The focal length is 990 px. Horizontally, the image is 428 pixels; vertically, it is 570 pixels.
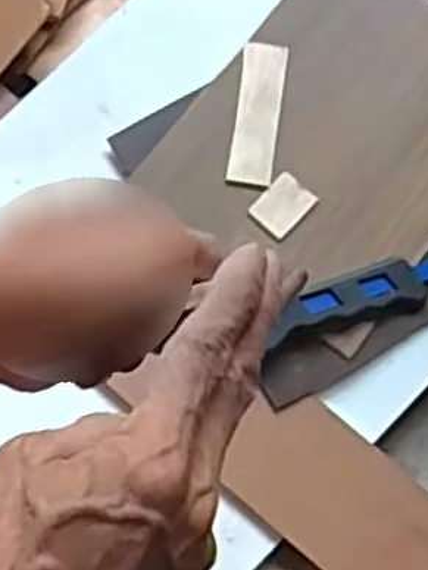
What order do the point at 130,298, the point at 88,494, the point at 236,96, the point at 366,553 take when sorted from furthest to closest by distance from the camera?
the point at 236,96, the point at 366,553, the point at 130,298, the point at 88,494

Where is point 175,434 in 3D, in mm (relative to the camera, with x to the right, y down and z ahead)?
(-12, 47, 305)

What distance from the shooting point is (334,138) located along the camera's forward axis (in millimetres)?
687

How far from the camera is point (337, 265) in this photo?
0.66m

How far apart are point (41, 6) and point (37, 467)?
1.534 ft

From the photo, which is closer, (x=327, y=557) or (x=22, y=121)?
(x=327, y=557)

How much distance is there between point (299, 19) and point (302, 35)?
0.01 metres

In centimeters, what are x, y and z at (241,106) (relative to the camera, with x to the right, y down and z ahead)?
(1.9, -12.2, 68.4)

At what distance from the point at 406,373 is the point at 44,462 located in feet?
1.29

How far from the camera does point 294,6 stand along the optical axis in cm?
70.5

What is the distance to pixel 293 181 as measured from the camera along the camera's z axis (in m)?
0.67

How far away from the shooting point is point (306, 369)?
2.117 feet

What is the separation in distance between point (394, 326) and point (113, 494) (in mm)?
391

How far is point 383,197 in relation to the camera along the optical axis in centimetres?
67.6

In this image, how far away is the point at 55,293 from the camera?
1.146 feet

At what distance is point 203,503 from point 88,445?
0.140 ft

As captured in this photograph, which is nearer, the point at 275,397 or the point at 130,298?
the point at 130,298

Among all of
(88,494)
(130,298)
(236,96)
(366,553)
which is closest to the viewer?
(88,494)

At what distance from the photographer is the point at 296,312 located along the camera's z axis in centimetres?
64.3

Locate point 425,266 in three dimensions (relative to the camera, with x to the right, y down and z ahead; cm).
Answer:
(14.0, -1.2, 66.4)

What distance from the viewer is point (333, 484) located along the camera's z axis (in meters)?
0.63

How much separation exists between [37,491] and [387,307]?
39.5 centimetres

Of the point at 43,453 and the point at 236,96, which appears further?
the point at 236,96
